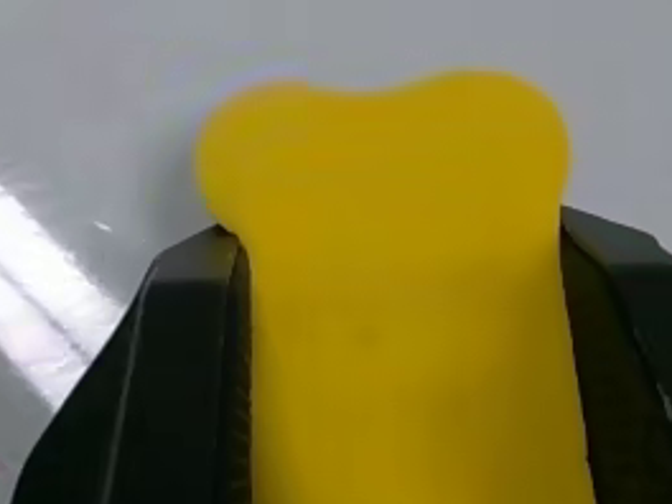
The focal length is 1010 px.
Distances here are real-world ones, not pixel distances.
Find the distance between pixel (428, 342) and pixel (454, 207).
0.014 metres
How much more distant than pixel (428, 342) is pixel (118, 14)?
0.041 metres
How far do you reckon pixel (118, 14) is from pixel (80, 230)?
0.031 metres
